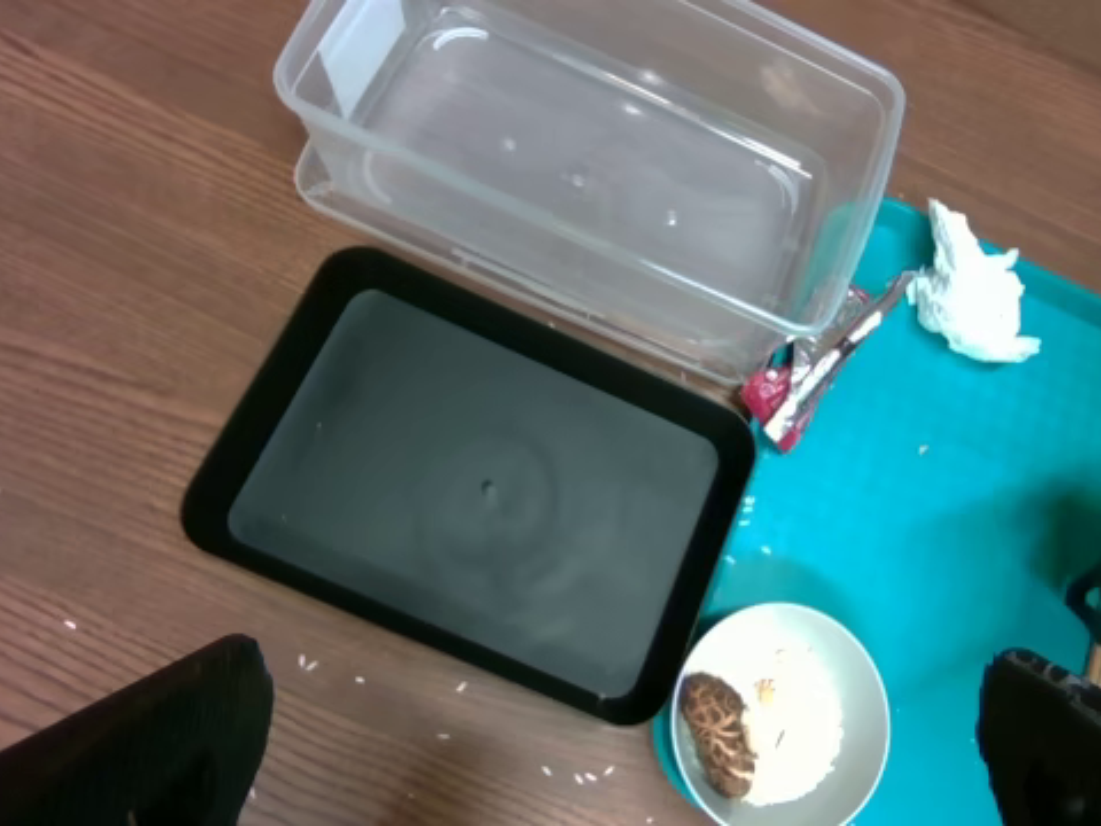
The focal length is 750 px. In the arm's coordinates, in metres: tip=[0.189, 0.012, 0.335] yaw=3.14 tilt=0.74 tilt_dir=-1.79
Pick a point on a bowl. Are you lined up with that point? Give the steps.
Bowl: at (771, 629)
Where the gripper would land if lowered vertically: (504, 628)
Error right in the image ~ 0.155 m
Error up in the image ~ 0.001 m
Image right, in the arm's axes = (cos(yaw), sin(yaw)) = (cos(3.14), sin(3.14)) = (-1.000, 0.002)
Image up, in the arm's axes = (-sin(yaw), cos(yaw)) = (-0.002, -1.000)
Move = error right * image right + error up * image up = 0.155 * (-1.000, 0.002) + 0.001 * (-0.002, -1.000) = (-0.155, -0.001) m
New position = tip + move = (0.189, 0.012) + (-0.155, -0.001) = (0.034, 0.011) m
Distance to move = sqrt((-0.155)**2 + (-0.001)**2) = 0.155 m
Lined up (within 0.02 m)? 0.155 >= 0.02, so no
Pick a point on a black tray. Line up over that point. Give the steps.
Black tray: at (466, 478)
Where the gripper would land if lowered vertically: (504, 628)
Error right in the image ~ -0.025 m
Error up in the image ~ 0.084 m
Image right, in the arm's axes = (cos(yaw), sin(yaw)) = (cos(3.14), sin(3.14)) = (-1.000, 0.002)
Image up, in the arm's axes = (-sin(yaw), cos(yaw)) = (-0.002, -1.000)
Move = error right * image right + error up * image up = -0.025 * (-1.000, 0.002) + 0.084 * (-0.002, -1.000) = (0.025, -0.084) m
New position = tip + move = (0.189, 0.012) + (0.025, -0.084) = (0.214, -0.072) m
Distance to move = sqrt(0.025**2 + (-0.084)**2) = 0.088 m
Lined up to begin with (within 0.02 m)? 0.088 >= 0.02, so no
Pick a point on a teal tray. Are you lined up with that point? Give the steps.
Teal tray: at (930, 542)
Where the gripper would land if lowered vertically: (504, 628)
Error right in the image ~ 0.267 m
Error up in the image ~ 0.054 m
Image right, in the arm's axes = (cos(yaw), sin(yaw)) = (cos(3.14), sin(3.14)) = (-1.000, 0.002)
Image up, in the arm's axes = (-sin(yaw), cos(yaw)) = (-0.002, -1.000)
Move = error right * image right + error up * image up = 0.267 * (-1.000, 0.002) + 0.054 * (-0.002, -1.000) = (-0.267, -0.053) m
New position = tip + move = (0.189, 0.012) + (-0.267, -0.053) = (-0.078, -0.041) m
Distance to move = sqrt((-0.267)**2 + (-0.053)**2) = 0.272 m
Lined up (within 0.02 m)? 0.272 >= 0.02, so no
